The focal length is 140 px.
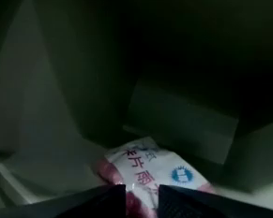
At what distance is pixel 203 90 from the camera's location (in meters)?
0.372

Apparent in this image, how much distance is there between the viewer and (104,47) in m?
0.221

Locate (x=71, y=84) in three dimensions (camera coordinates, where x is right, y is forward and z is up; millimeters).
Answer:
(-86, 179, 33)

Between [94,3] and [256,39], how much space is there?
8.70 inches

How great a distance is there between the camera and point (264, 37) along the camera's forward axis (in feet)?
0.443

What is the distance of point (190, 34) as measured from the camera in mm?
212

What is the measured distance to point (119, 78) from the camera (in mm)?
311

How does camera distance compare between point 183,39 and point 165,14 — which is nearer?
point 165,14

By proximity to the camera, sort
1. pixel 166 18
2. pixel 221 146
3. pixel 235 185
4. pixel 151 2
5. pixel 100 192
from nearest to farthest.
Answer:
pixel 100 192 → pixel 151 2 → pixel 166 18 → pixel 235 185 → pixel 221 146

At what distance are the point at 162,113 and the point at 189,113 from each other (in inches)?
2.92

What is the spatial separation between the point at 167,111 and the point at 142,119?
7.7cm

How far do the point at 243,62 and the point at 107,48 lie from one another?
24.9cm

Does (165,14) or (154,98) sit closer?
(165,14)

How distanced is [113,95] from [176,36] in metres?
0.174

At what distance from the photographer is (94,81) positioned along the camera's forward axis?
0.740 feet

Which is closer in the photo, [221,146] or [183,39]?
[183,39]

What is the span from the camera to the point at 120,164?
0.389ft

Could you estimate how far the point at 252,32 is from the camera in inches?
5.44

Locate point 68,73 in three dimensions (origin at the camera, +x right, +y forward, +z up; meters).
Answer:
(-0.085, 0.168, 0.045)

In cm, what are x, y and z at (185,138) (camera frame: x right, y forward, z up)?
(13.6, 37.7, -8.4)

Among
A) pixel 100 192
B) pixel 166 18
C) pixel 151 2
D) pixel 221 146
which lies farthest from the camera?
pixel 221 146

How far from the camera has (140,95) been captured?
1.380 feet

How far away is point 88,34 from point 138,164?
173 mm
